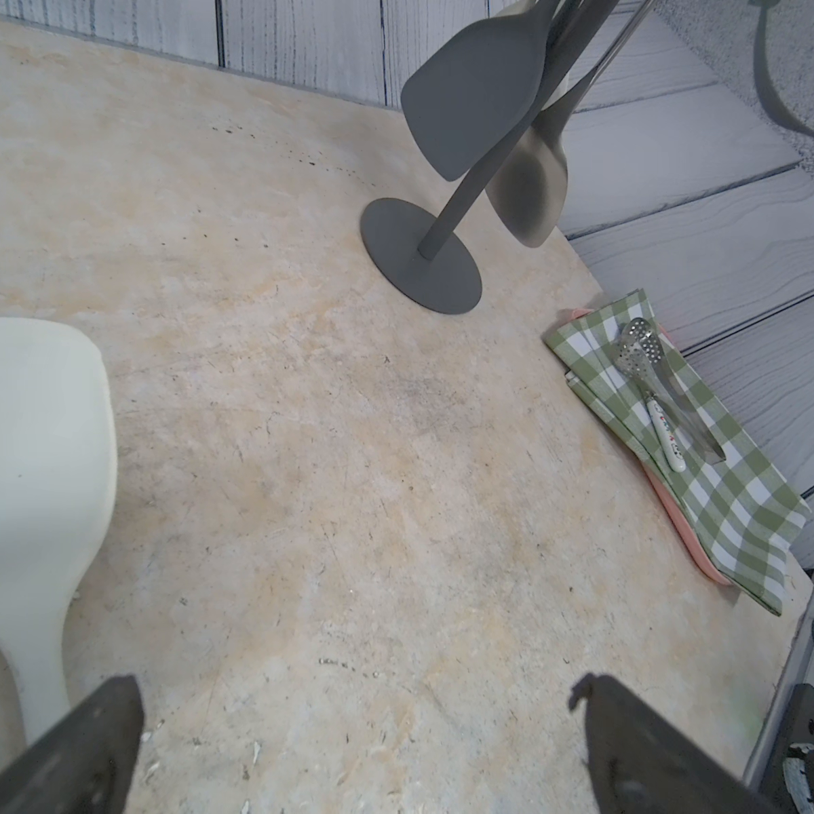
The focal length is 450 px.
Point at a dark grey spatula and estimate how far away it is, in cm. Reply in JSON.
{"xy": [469, 94], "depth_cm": 31.1}
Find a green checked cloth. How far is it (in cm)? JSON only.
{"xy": [745, 510], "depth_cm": 50.4}
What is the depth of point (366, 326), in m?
0.360
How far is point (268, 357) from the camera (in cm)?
30.1
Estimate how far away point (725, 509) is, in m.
0.486
